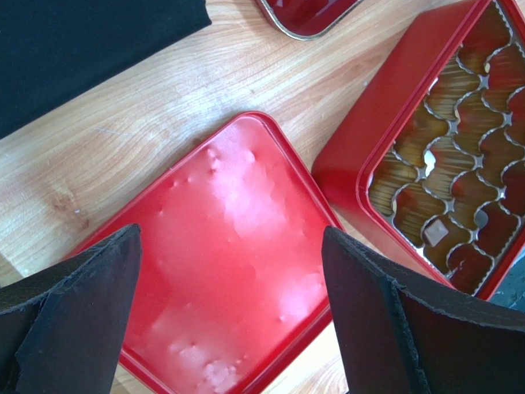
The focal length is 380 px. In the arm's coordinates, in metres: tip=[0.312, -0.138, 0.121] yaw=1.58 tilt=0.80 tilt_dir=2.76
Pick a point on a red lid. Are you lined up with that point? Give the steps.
Red lid: pixel (231, 214)
Going straight down, the gripper lands at: (171, 194)
Gap right in the picture: about 0.043 m
Gap up in the picture: about -0.016 m
Picture right, in the arm's axes = (cos(yaw), sin(yaw)) = (cos(1.58), sin(1.58)) = (-0.009, 1.000)
Picture up, in the arm's axes = (-sin(yaw), cos(yaw)) = (-1.000, -0.009)
Move = gap right * picture right + gap up * picture up = 0.043 * (-0.009, 1.000) + (-0.016) * (-1.000, -0.009) = (0.016, 0.043) m
New position = tip + move = (0.312, -0.138) + (0.016, 0.043) = (0.328, -0.095) m
Distance to move = sqrt(0.016^2 + 0.043^2) = 0.046 m
Lined up (within 0.02 m)? 0.046 >= 0.02, so no
